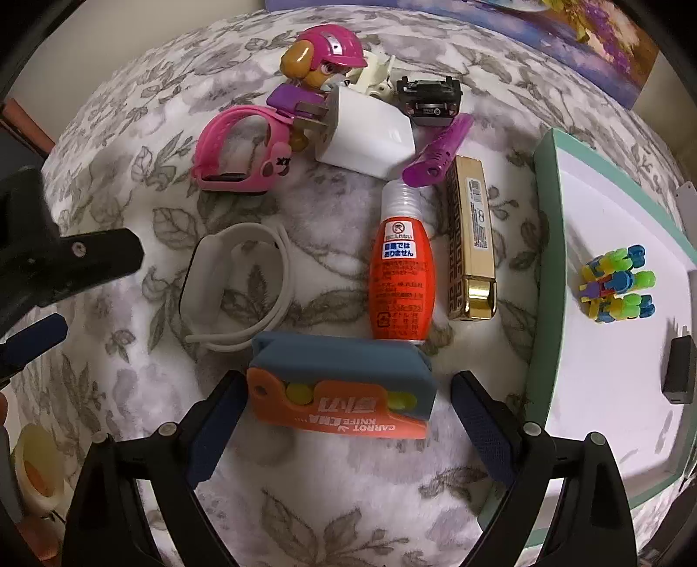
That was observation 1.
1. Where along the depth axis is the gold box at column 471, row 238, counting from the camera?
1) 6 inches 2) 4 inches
2
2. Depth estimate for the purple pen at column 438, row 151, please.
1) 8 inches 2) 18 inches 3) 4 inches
3
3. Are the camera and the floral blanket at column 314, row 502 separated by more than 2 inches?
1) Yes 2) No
1
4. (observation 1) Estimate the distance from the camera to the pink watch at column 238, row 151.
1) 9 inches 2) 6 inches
2
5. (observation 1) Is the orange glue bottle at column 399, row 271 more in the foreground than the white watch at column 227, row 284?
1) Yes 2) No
1
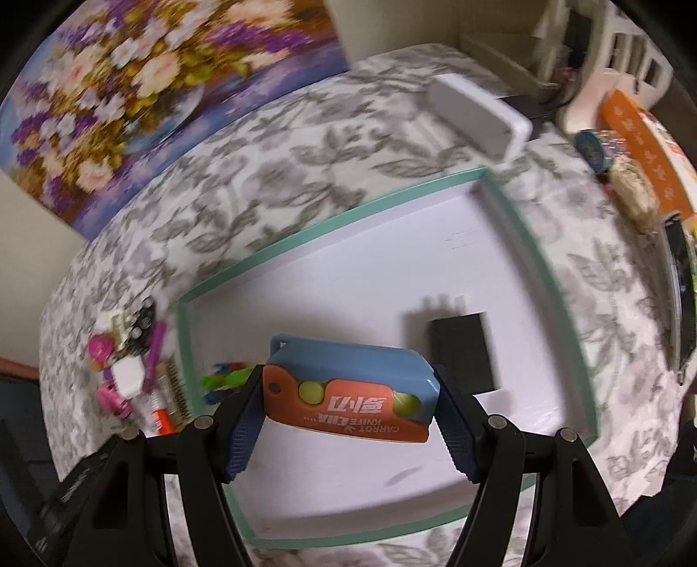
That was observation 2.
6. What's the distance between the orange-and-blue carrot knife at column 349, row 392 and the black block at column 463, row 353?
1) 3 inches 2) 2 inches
1
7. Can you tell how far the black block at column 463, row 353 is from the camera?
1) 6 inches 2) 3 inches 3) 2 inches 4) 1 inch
1
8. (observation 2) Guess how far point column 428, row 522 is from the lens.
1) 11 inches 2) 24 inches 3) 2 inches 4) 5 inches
4
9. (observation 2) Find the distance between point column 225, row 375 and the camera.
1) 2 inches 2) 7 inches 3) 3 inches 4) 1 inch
2
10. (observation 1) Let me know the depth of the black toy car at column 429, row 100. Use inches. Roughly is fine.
4 inches
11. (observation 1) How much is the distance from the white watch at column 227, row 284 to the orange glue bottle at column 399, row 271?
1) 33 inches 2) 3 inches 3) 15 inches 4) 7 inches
2
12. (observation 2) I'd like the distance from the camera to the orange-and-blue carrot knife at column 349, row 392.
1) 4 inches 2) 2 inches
1
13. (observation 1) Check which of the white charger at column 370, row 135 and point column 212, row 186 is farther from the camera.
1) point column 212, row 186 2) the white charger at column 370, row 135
1
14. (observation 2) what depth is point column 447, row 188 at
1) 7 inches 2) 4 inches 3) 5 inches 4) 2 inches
1
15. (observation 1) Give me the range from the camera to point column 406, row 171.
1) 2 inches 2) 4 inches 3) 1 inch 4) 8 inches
2
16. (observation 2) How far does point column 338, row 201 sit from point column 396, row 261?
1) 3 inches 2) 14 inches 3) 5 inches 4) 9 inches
1
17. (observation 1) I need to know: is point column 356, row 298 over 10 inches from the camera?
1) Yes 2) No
2
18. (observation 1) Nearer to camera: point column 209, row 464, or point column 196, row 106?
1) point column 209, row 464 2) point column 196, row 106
1
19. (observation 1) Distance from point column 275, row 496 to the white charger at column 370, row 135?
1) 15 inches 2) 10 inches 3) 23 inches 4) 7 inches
4
